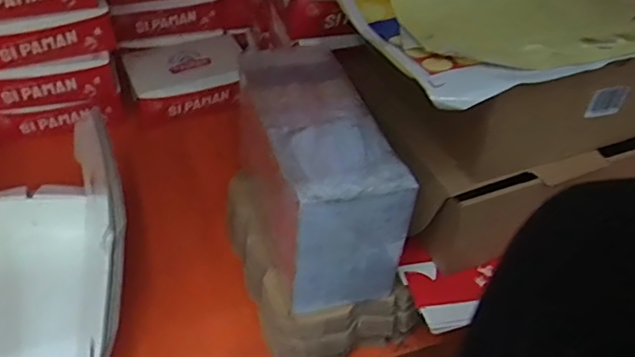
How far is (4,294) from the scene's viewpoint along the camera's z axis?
610 millimetres

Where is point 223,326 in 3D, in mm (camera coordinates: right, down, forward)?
(-101, 158, 629)

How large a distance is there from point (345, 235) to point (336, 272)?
0.177 feet

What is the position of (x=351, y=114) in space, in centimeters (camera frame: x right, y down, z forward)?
(3.3, -6.1, 56.6)

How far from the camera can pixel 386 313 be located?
23.89 inches

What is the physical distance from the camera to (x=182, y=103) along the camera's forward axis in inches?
33.45

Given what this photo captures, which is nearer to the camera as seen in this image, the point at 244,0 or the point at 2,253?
the point at 2,253

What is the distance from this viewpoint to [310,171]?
49.8 cm

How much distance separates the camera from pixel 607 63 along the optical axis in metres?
0.50

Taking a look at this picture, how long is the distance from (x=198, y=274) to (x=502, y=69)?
390mm

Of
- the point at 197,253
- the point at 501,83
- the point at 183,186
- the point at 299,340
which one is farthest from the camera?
the point at 183,186

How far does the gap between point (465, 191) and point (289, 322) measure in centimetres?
21.0

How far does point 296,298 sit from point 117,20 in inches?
21.56

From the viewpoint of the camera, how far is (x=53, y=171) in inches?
32.91

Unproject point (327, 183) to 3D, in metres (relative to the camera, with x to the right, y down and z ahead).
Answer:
(0.008, 0.004, 0.487)

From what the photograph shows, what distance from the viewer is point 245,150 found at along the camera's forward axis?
0.73 metres

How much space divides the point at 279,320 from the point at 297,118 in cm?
19.7

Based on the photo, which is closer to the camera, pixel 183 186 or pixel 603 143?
pixel 603 143

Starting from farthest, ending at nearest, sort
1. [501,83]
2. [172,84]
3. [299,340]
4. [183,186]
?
[172,84] > [183,186] > [299,340] > [501,83]

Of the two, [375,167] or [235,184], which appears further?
[235,184]

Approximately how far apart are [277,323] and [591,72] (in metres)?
0.37

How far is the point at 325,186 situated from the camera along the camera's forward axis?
1.592 ft

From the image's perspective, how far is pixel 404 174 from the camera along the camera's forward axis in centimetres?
50.8
